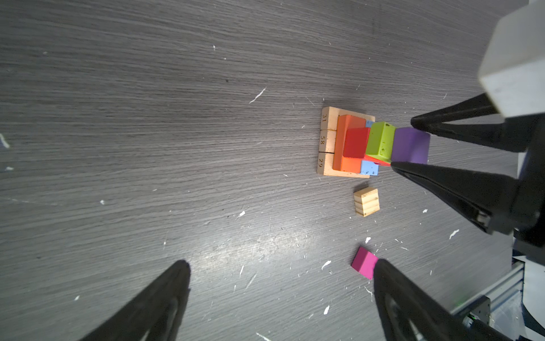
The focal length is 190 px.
If you stood beside the camera facing the same way as the lens, which side is the purple cube at (410, 145) on, right or left? Right.
Turning the photo upside down by spinning it 180 degrees, on which side would the green block at (380, 141) appear, left or right? Left.
